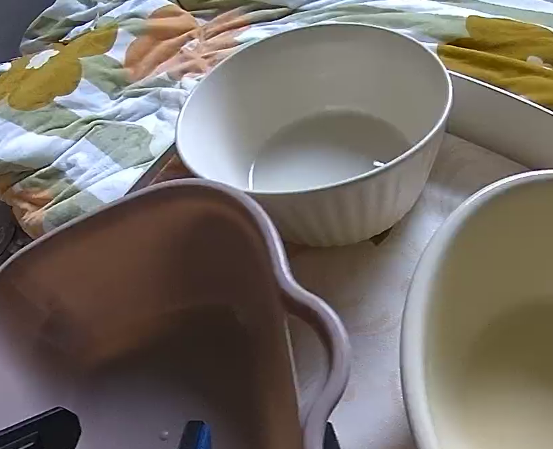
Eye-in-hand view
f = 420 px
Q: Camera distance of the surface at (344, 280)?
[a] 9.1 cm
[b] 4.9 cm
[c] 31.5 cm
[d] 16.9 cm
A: d
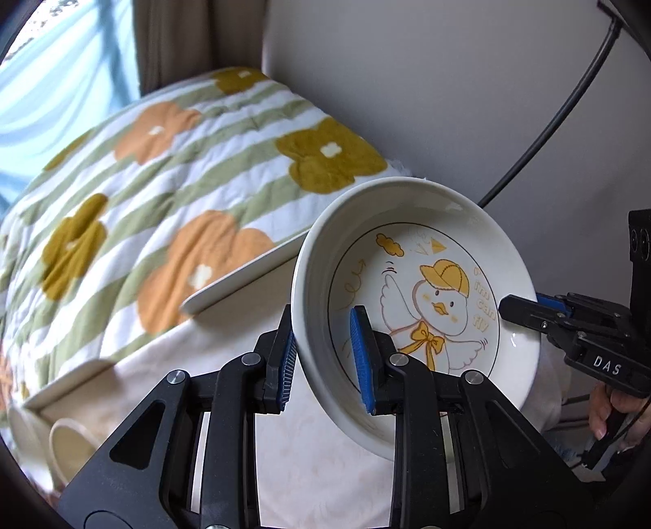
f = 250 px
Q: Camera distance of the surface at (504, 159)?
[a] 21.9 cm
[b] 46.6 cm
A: b
